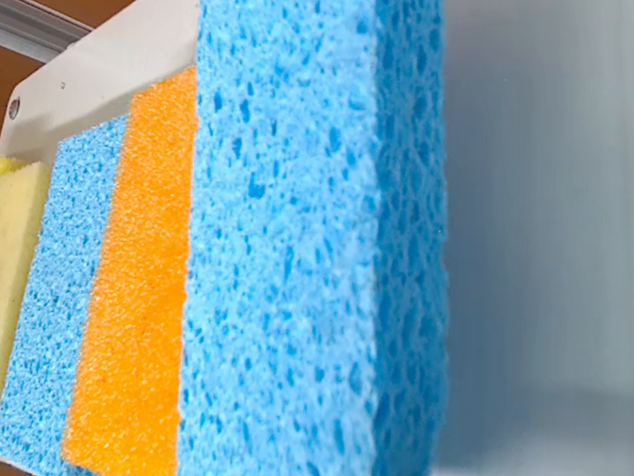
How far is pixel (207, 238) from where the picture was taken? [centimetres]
13.5 cm
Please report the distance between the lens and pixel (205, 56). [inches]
5.5 in
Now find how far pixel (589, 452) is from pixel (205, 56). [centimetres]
10.6 cm
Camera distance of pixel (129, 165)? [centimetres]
21.9 cm
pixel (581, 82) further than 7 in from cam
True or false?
False
